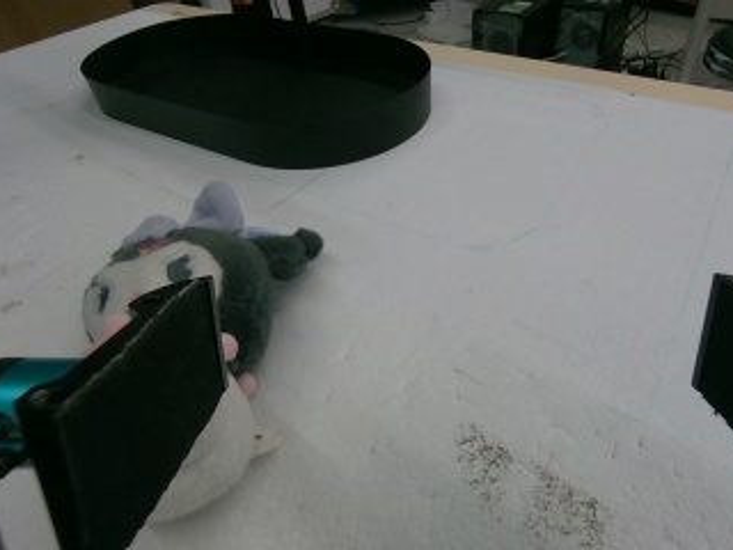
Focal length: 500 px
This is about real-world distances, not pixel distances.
The spot at pixel <335, 370> lies at a distance from the spot at pixel <122, 228> of about 16.2cm.
The spot at pixel <289, 211> appears at a camera distance of 27.3cm.
The distance between the camera and the spot at pixel <259, 124> comes out to 29.3cm.
In camera coordinates, the spot at pixel <122, 228> has a depth of 28.1cm.
For the spot at pixel <335, 370> versus the spot at pixel <19, 173>, the deeper object is the spot at pixel <19, 173>.
The estimated depth of the spot at pixel <175, 216> from the camera is 28.4cm.
The spot at pixel <175, 216> and the spot at pixel <259, 124> are 7.1cm apart.
The distance from the camera to the spot at pixel <434, 292> is 21.5cm.
